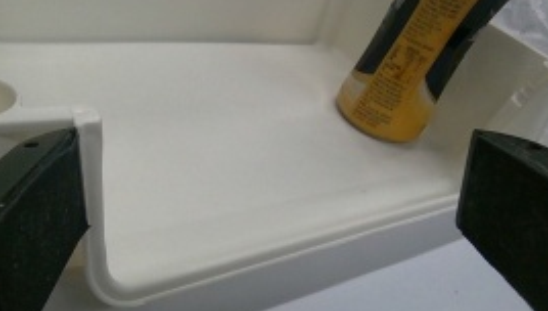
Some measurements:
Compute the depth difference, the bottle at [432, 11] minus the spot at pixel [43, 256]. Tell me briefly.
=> 18.0 centimetres farther.
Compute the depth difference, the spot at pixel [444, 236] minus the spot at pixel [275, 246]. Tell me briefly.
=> 8.6 centimetres farther.
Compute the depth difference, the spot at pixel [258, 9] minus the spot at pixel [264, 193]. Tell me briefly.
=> 10.4 centimetres farther.
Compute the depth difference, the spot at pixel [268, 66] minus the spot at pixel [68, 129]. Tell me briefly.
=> 24.1 centimetres farther.
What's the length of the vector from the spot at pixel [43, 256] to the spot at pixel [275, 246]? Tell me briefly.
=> approx 9.5 centimetres
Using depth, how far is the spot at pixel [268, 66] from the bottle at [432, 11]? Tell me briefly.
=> Around 11.7 centimetres.
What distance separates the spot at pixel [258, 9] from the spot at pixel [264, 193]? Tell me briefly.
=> They're about 16.6 centimetres apart.
